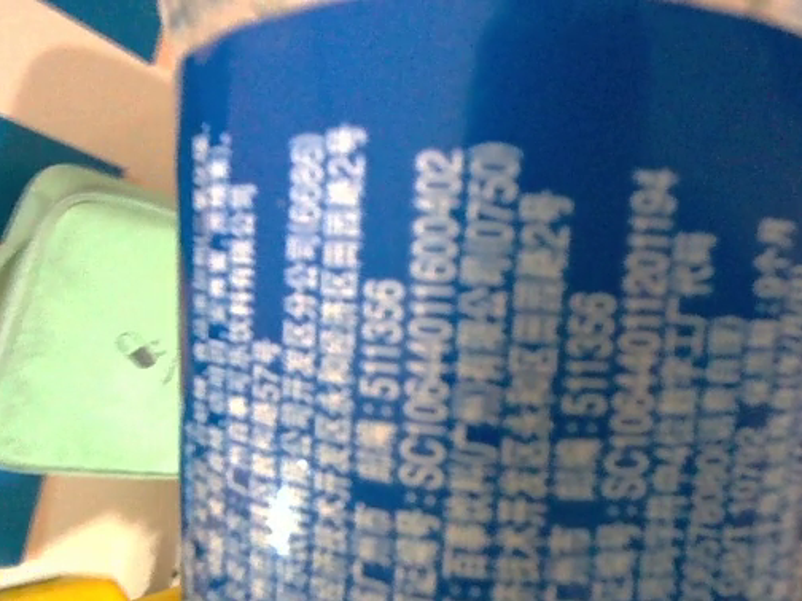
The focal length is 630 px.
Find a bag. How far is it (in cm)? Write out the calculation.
Position in the image: (67, 314)
Opposite edges: (66, 166), (66, 471)
Span in pixels = 471 - 166 = 305 px
Real span: about 26.2 cm
Depth = focal length * real span / span in pixels = 630 * 26.2 / 305 = 54.1 cm
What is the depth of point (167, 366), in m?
0.579
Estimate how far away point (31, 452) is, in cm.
52.6
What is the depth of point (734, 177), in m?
0.052
